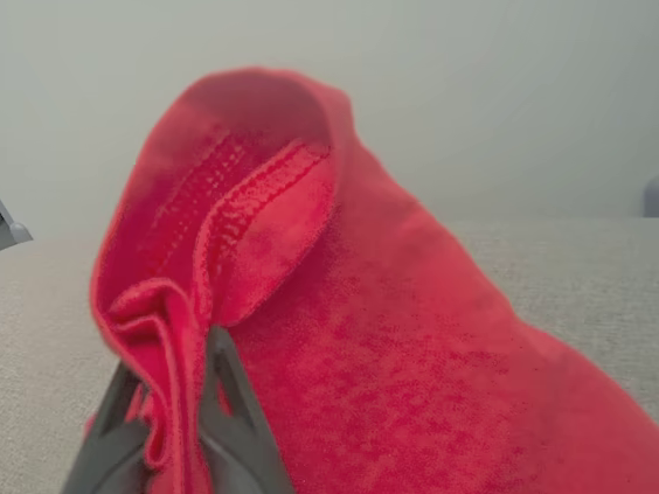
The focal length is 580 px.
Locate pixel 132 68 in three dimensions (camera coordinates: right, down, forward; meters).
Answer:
(-0.256, -0.239, 0.739)

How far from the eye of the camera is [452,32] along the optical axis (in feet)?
1.997

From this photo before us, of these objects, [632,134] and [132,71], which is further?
[132,71]

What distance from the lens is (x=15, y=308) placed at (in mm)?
494

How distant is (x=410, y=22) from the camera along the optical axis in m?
0.616

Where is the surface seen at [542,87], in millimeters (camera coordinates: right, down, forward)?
(190, -147, 613)

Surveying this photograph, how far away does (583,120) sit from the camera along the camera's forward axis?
0.619m

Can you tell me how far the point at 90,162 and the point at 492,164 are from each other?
0.563 meters

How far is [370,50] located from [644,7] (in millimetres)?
226

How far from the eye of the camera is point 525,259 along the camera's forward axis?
35.6 cm

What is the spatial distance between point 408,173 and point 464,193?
0.206 ft

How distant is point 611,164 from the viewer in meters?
0.632

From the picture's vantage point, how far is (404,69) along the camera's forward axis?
640 mm

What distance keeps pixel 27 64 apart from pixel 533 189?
26.99 inches

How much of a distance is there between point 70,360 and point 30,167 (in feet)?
2.108

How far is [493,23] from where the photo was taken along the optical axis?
1.957ft

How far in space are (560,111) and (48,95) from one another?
25.91 inches

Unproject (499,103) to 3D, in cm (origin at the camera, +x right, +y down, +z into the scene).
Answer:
(15.8, -13.9, 63.3)

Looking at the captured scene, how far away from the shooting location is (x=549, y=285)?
0.329 meters
